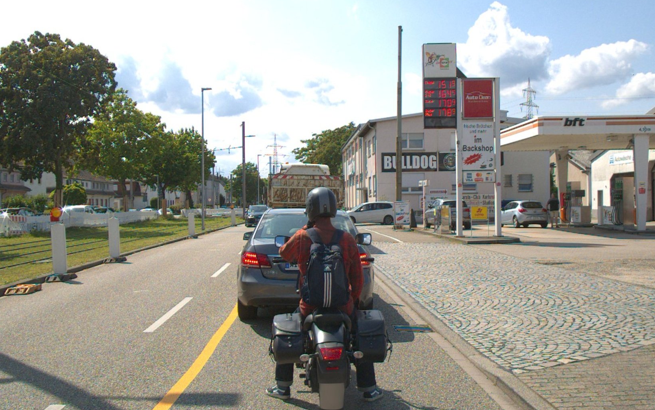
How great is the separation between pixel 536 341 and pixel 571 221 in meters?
31.1

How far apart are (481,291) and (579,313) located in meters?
2.58

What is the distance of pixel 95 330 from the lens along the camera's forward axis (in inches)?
321

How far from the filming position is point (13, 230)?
33.2m

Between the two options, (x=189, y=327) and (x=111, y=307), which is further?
(x=111, y=307)

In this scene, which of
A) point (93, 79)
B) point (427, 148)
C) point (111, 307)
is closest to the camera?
point (111, 307)

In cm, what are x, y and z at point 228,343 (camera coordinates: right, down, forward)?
(-114, 151, 743)

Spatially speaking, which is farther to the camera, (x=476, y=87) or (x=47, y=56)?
(x=47, y=56)

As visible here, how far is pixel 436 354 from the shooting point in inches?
271

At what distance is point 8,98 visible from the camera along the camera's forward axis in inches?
1575

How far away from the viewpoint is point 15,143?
121 ft

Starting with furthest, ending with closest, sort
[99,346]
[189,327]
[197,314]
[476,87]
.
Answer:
[476,87] > [197,314] > [189,327] > [99,346]

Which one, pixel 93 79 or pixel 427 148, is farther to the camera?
pixel 427 148

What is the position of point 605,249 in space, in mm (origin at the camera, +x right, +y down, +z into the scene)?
(8433, 1287, 19753)

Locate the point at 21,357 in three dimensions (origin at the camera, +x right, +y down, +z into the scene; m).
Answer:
(-3.23, 1.54, 6.80)

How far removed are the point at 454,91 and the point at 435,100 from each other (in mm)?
841

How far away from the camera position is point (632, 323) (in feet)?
25.7

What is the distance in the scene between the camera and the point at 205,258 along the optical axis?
1842 centimetres

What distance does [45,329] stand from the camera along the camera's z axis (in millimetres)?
8296

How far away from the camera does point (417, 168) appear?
50.0 meters

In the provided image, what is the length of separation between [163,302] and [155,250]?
1265cm

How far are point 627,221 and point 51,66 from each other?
107 ft

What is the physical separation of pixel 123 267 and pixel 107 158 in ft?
129
